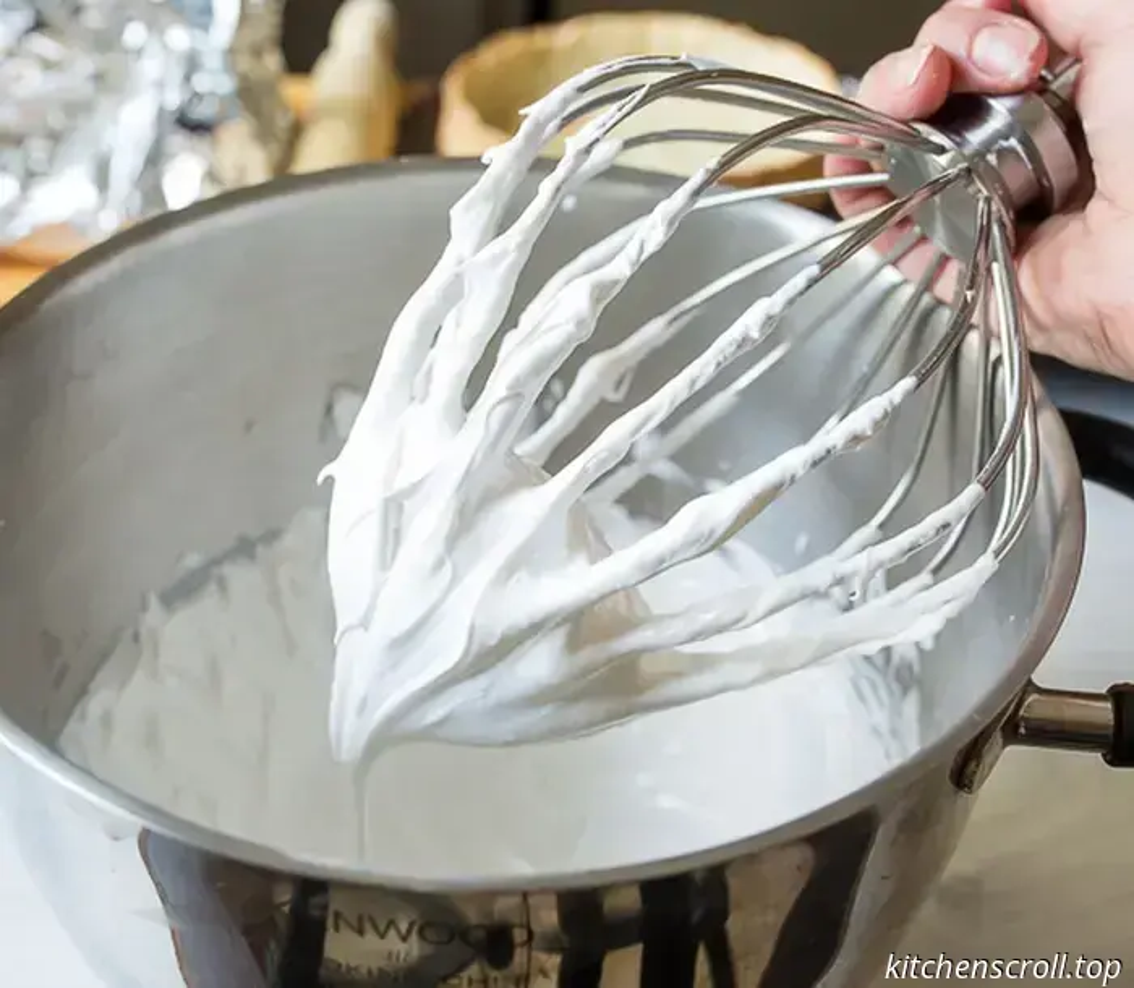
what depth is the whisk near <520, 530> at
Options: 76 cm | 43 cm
43 cm
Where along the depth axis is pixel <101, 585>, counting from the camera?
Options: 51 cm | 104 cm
51 cm
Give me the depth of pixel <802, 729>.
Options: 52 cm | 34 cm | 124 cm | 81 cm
52 cm
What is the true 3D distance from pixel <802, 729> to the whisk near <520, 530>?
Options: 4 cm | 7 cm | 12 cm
12 cm
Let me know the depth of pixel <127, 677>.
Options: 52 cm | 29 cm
52 cm
